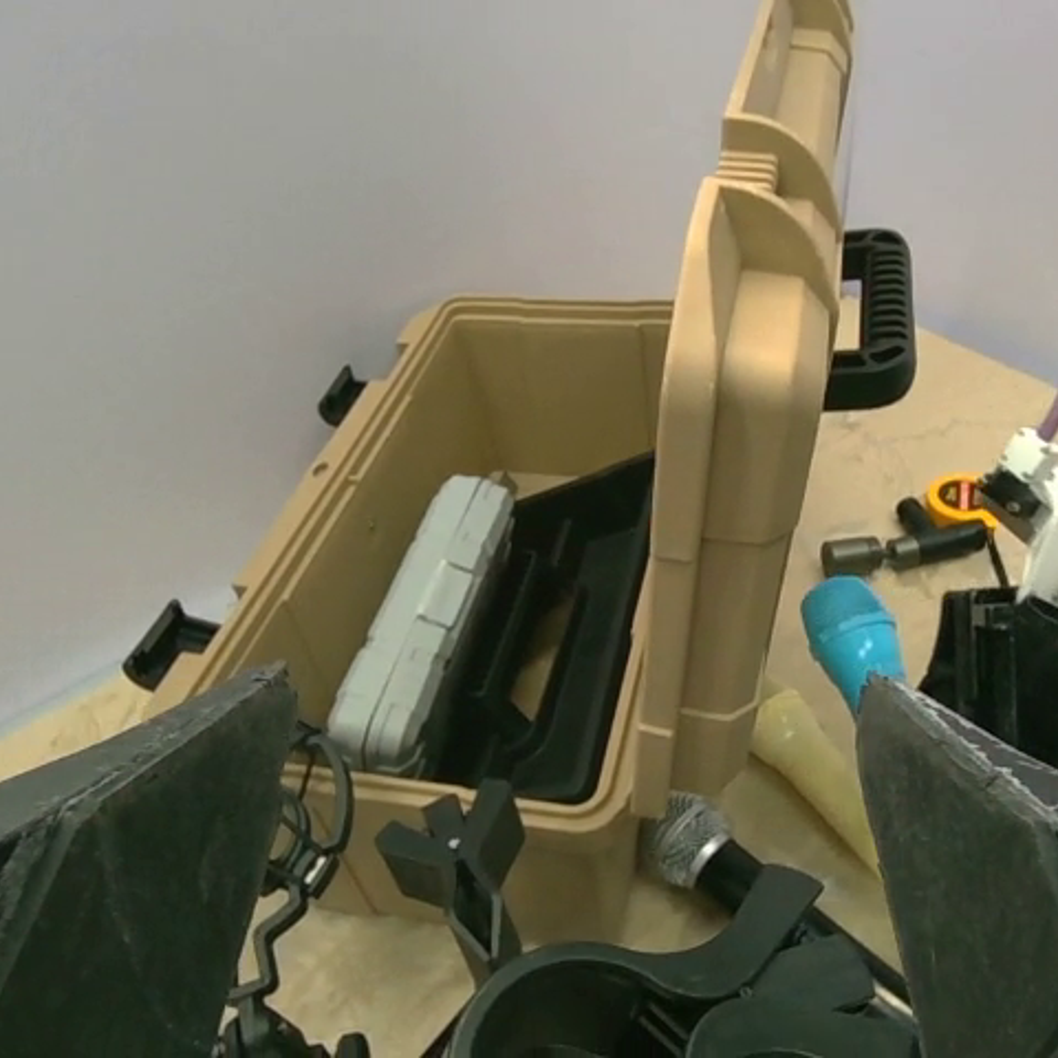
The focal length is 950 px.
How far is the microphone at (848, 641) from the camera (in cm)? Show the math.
True span ≈ 4.6 cm
Edges: (818, 662), (889, 615)
Span in pixels = √((889 - 818)² + (662 - 615)²) = 85 px
Distance = focal length · true span / span in pixels = 950 · 4.6 / 85 = 51.4 cm
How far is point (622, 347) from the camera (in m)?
0.728
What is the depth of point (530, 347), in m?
0.745
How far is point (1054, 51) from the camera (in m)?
0.776
